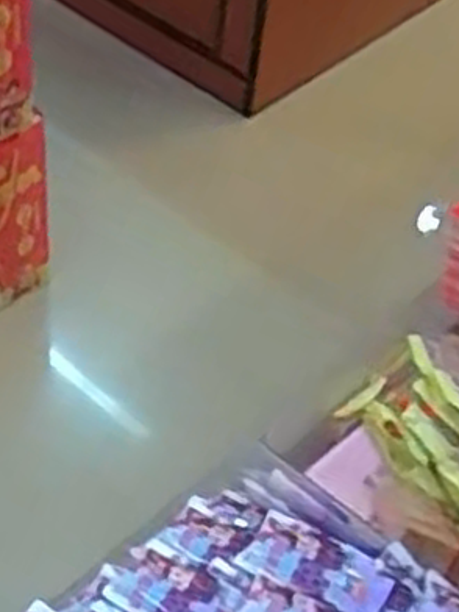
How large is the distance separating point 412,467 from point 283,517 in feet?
0.583

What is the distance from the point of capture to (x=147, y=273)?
2.152 metres

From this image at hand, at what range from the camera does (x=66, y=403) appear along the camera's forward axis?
75.73 inches

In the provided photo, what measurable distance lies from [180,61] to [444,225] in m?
1.812

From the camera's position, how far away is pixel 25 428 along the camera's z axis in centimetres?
186.0

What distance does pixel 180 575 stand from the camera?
61.6 centimetres

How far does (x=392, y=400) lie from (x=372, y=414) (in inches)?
0.76

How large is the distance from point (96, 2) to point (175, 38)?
249 mm

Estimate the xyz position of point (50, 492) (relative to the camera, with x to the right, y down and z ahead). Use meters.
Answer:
(-0.311, 0.326, 1.823)

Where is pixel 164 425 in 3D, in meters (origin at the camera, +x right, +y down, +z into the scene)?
(-0.121, 0.223, 1.971)

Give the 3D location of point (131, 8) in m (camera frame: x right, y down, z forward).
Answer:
(-0.233, -0.700, 2.537)

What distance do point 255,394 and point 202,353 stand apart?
136 millimetres

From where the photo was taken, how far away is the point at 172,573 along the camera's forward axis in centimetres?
61.7

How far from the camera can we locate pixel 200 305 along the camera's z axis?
2.117m

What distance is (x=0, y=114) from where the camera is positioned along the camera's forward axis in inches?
64.43

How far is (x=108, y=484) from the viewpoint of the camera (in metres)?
1.865

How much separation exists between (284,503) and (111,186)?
164.2 centimetres

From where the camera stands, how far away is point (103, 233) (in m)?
2.198
